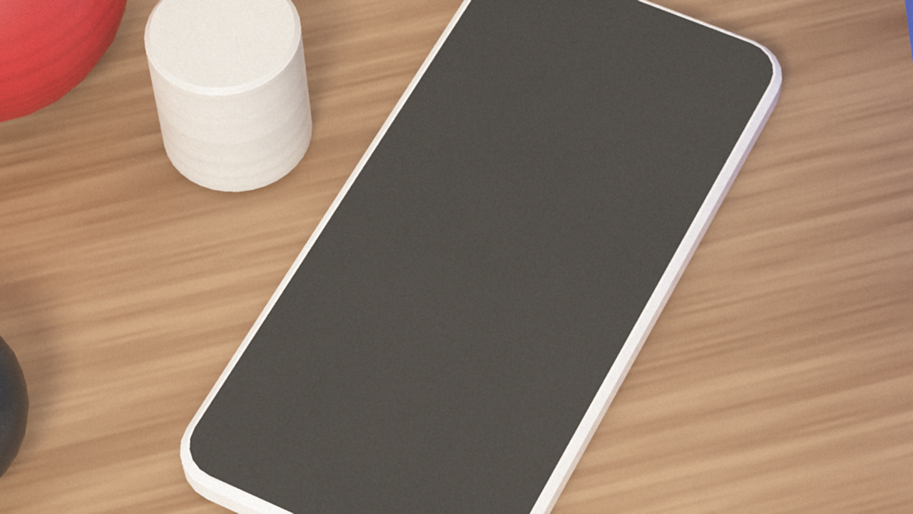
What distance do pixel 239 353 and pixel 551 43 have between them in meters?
0.10

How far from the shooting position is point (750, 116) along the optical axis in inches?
23.45

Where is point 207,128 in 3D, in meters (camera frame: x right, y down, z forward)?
(-0.053, -0.027, 0.578)

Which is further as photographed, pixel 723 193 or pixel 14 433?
pixel 723 193

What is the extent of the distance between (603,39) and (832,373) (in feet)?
0.32

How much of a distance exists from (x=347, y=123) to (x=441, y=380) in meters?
0.08

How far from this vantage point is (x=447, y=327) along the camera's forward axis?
1.860 ft

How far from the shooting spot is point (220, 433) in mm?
554

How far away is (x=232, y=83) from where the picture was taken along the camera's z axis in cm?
56.7

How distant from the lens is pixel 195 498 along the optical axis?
1.821 ft

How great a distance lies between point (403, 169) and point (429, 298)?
3.4 centimetres

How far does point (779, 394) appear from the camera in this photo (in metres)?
0.57

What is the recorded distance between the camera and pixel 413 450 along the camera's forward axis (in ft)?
1.81

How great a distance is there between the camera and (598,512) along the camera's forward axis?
1.808ft

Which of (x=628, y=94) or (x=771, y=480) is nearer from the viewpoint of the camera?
(x=771, y=480)

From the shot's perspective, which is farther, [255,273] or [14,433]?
[255,273]

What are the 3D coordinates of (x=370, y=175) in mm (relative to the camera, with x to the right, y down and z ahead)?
(-19, -18, 589)
